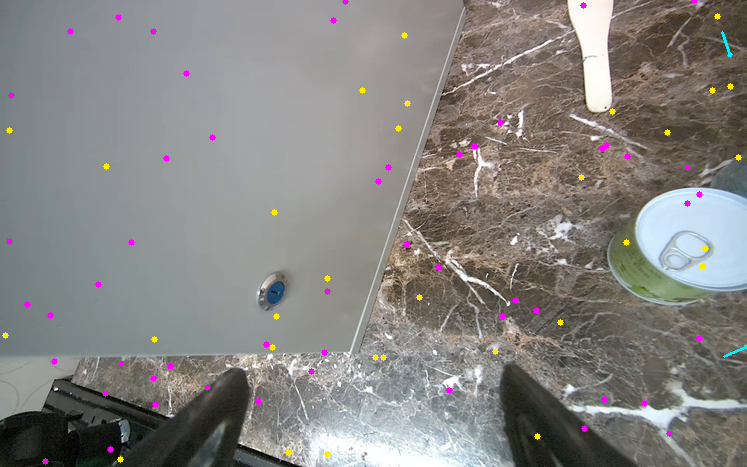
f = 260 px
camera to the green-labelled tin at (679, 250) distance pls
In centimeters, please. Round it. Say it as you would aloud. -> twenty centimetres
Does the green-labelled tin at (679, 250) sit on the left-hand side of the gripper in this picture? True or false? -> false
